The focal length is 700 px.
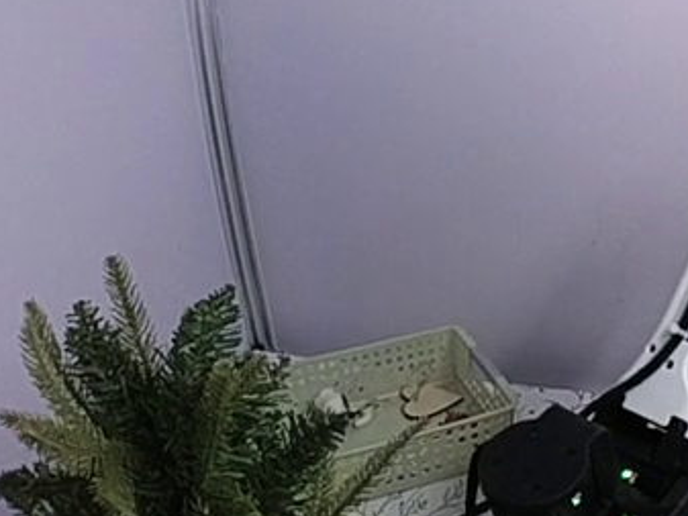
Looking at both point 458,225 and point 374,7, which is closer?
point 374,7

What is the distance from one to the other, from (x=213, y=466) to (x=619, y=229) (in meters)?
0.654

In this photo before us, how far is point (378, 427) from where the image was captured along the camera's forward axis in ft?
2.854

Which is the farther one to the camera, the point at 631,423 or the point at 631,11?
the point at 631,11

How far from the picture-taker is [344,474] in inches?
28.01

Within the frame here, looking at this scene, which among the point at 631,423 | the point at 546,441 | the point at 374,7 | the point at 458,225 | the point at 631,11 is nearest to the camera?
the point at 546,441

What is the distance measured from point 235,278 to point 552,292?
49.7cm

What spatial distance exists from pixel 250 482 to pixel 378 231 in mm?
651

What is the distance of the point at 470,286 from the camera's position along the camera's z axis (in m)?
0.958

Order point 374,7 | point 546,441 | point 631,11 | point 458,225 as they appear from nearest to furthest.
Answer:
point 546,441, point 631,11, point 374,7, point 458,225

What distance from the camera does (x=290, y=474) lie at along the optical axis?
15.13 inches

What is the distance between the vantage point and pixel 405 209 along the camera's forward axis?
0.956m

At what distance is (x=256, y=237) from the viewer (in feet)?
3.599

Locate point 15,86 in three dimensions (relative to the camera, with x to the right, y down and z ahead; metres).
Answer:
(-0.369, -0.183, 0.703)

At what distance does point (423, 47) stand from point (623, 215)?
330mm

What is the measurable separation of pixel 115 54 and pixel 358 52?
0.318 m

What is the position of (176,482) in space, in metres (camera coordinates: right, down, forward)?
(-0.088, 0.115, 0.342)

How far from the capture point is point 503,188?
34.58 inches

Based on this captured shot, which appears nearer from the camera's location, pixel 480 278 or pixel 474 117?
pixel 474 117

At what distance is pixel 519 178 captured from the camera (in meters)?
0.863

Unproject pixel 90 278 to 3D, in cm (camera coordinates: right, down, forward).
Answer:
(-31.6, 2.7, 83.1)

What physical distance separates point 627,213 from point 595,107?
14.1cm

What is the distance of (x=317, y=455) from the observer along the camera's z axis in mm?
399
